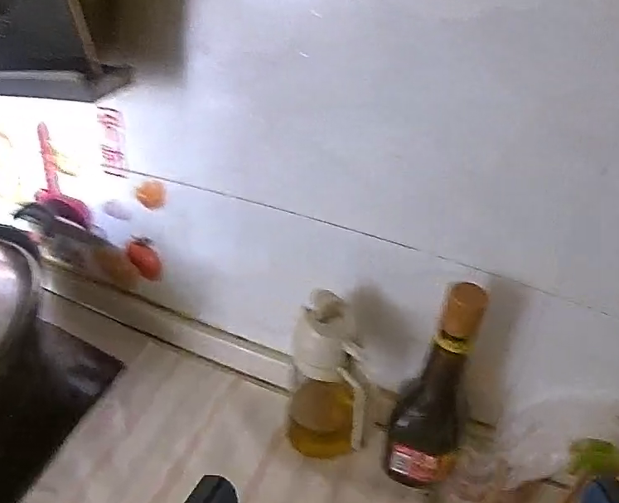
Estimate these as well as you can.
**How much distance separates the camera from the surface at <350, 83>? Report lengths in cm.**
Along the camera's viewing axis, the surface at <350, 83> is 37.6 centimeters out.

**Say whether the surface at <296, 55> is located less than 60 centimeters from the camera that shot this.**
Yes.

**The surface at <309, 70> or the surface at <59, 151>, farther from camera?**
Of the surface at <309, 70> and the surface at <59, 151>, the one sitting further away is the surface at <59, 151>.

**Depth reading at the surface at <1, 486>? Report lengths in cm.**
The distance from the camera to the surface at <1, 486> is 45.1 centimeters.

